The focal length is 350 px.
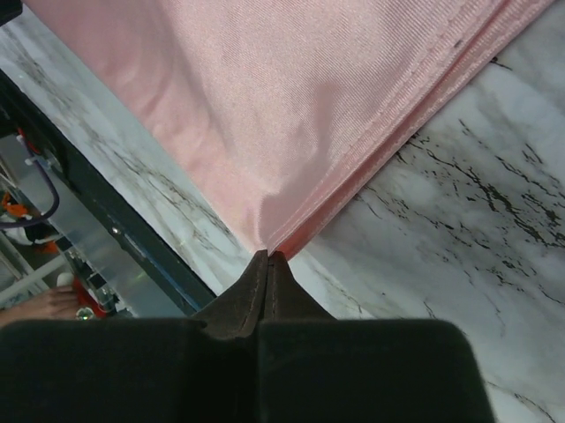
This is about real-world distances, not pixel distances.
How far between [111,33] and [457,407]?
20.3 cm

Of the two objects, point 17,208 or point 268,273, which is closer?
point 268,273

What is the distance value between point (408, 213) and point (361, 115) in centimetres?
3.7

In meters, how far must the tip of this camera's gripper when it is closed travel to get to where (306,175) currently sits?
0.040

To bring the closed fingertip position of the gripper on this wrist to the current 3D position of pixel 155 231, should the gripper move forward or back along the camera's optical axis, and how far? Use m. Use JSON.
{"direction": "forward", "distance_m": 0.167}

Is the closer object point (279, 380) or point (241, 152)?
point (279, 380)

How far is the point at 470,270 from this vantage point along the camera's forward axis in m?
0.113

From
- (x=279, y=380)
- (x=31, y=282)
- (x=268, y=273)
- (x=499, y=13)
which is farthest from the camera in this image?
(x=31, y=282)

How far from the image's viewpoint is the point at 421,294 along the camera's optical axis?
134 mm

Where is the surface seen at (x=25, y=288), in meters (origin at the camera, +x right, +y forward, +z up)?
(-1.349, 1.778, -0.392)

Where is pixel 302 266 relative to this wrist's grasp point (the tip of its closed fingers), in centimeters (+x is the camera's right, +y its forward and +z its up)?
(1.5, 3.2, -0.8)

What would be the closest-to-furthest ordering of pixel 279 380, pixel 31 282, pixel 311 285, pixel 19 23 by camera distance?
pixel 279 380
pixel 311 285
pixel 19 23
pixel 31 282

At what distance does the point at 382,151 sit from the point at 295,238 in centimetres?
5.8

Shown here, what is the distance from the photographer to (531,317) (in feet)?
0.353

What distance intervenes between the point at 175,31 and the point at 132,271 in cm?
42.8

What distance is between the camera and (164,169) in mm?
224

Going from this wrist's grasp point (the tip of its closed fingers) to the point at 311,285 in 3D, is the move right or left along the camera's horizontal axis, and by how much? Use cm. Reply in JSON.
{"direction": "right", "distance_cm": 2.0}

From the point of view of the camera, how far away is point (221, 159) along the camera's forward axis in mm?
168

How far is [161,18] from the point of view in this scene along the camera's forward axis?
0.137 meters

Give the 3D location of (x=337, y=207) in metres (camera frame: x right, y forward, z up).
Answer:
(0.020, 0.131, 0.002)

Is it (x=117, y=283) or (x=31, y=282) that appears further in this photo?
(x=31, y=282)

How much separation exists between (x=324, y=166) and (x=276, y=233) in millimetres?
46

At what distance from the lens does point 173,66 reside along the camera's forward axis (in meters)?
0.152

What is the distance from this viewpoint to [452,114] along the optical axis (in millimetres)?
88

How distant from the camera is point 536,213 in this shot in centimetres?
8.8

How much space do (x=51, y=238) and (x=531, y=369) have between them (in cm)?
228.6

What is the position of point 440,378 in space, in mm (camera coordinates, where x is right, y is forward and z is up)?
(14, 30, -15)
